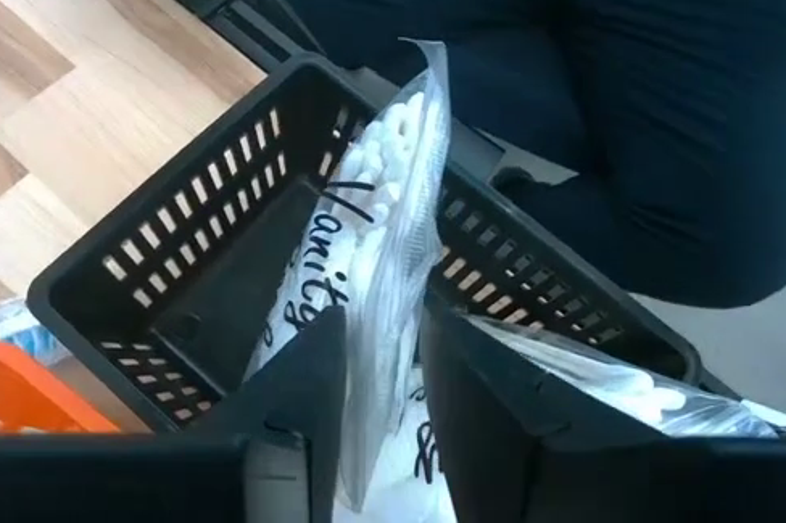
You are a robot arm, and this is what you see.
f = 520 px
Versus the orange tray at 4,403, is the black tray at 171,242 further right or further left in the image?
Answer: Right.
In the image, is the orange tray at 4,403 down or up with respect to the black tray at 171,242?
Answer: Down.
